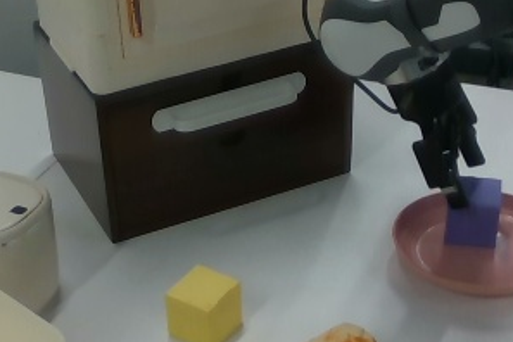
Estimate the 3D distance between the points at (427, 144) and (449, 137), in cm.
4.6
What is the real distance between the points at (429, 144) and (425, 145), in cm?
0.4
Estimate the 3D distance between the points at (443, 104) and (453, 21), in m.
0.274
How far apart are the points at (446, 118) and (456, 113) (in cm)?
1.8
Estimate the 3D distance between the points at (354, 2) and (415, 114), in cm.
22.2
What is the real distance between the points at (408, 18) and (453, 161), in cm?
29.2
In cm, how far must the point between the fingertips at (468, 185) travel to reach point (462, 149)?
5.2
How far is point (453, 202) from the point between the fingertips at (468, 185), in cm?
5.7
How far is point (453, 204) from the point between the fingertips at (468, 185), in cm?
5.7
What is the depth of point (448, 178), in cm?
117.4
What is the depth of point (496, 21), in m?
0.885
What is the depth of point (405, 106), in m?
1.192
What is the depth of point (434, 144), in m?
1.164
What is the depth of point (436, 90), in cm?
117.1
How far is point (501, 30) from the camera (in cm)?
89.0
